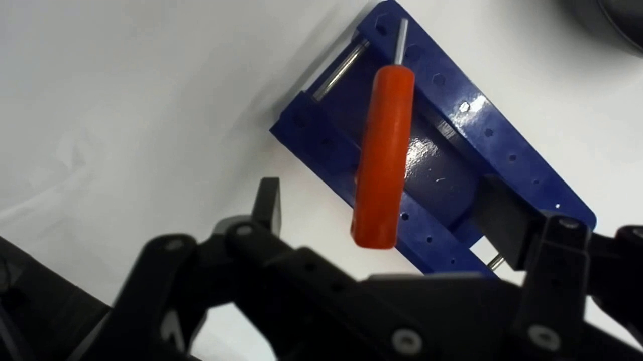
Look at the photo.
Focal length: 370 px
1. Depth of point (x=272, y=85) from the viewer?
The depth is 236 mm.
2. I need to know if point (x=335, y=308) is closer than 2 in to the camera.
nope
